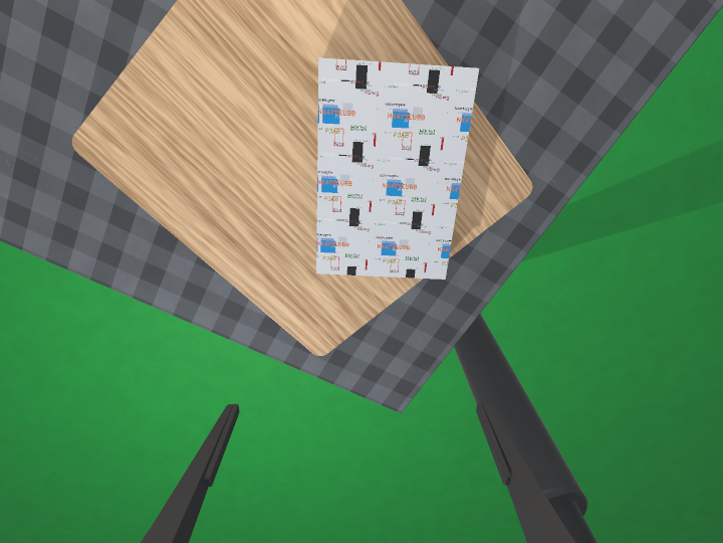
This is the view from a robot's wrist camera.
### What distance separates pixel (52, 523) from the book at (390, 165)?
Around 2.264 meters, point to point.

### What distance separates pixel (56, 194) from pixel (263, 446)?
Around 1.395 meters, point to point.

### What distance separates pixel (664, 266) from pixel (97, 476)?
Around 2.215 meters, point to point.

### What distance separates pixel (477, 30) from pixel (370, 375)?
Around 0.352 meters, point to point.

### How much further from the lens than the book at (390, 165) is pixel (664, 266)?
Around 0.911 meters deeper.

### Distance of pixel (97, 476) from the lens?
Estimated at 1.581 meters.

### What's the camera depth reading for pixel (56, 194)?
Somewhere near 0.361 meters.

### Who is nearer to the camera, pixel (370, 375) or pixel (52, 523)?
Pixel (370, 375), by the look of it.

